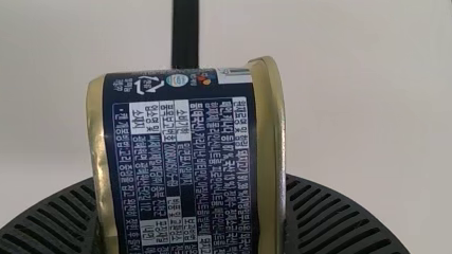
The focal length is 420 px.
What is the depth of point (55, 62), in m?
0.34
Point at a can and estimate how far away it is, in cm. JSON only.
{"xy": [187, 142], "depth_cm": 9.6}
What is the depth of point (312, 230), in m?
0.10
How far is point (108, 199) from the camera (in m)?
0.10
